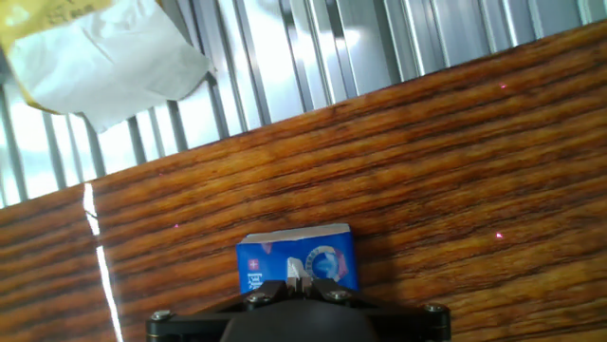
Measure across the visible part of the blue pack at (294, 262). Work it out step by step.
True span ≈ 9.1 cm
Endpoints: (238, 268), (354, 256)
Apparent span = √((354 − 238)² + (268 − 256)²) = 117 px
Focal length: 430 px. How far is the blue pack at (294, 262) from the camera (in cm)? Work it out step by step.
Depth = focal length × true span / apparent span = 430 × 9.1 / 117 = 33.4 cm
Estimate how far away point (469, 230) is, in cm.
36.5
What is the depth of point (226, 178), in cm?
38.3
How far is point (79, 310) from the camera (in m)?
0.40
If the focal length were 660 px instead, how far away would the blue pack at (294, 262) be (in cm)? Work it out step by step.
Depth = focal length × true span / apparent span = 660 × 9.1 / 117 = 51.3 cm
